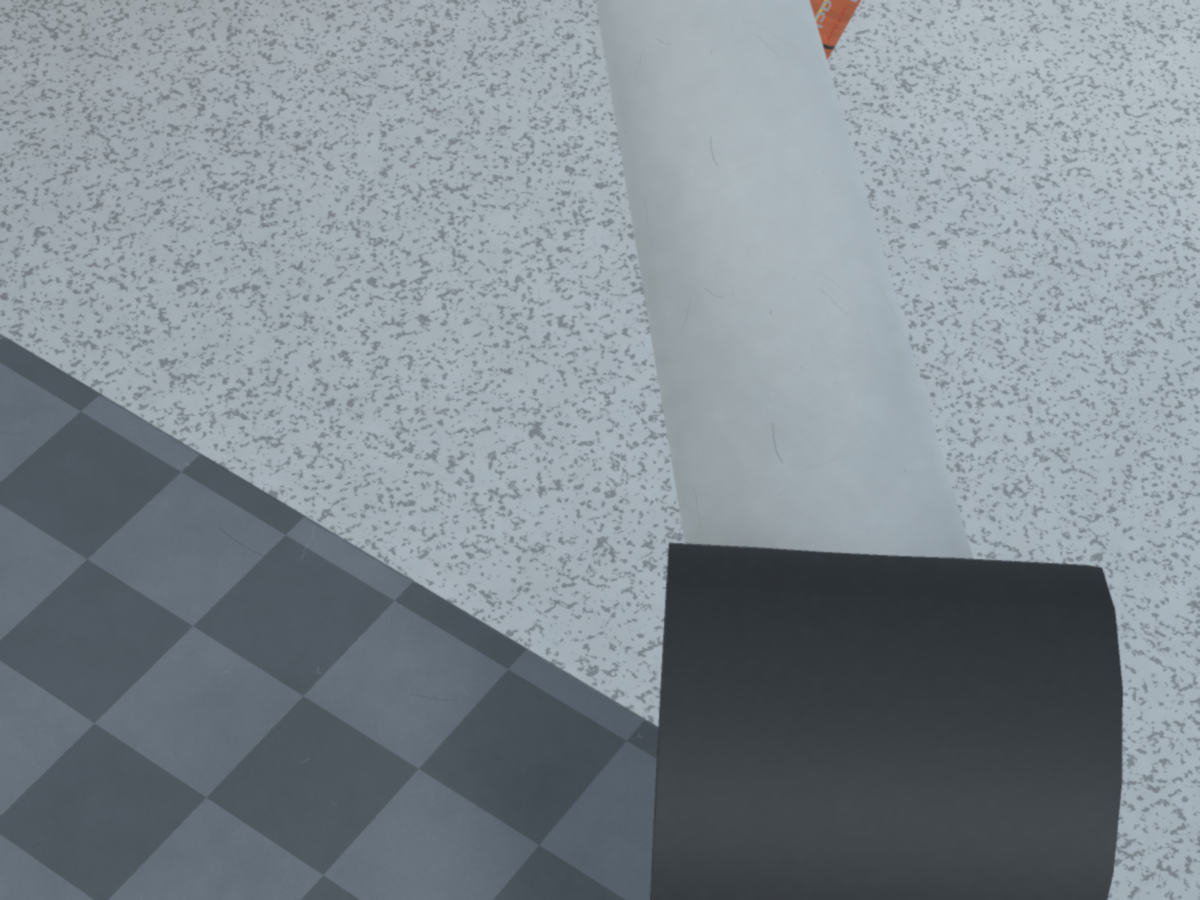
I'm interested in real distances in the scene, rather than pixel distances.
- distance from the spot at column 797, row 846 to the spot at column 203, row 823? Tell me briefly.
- Approximately 35.1 cm.
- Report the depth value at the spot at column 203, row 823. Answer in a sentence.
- Its depth is about 65.6 cm.
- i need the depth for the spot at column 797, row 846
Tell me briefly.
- Roughly 33.5 cm.
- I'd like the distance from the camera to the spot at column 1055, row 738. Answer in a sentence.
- I'd say 33.3 cm.
